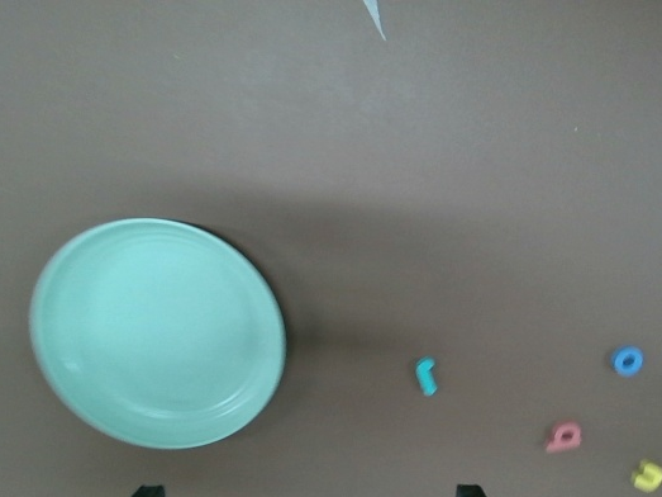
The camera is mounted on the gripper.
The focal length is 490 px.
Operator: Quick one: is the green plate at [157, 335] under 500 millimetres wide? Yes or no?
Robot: Yes.
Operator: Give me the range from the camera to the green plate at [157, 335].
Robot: 16.3 inches.
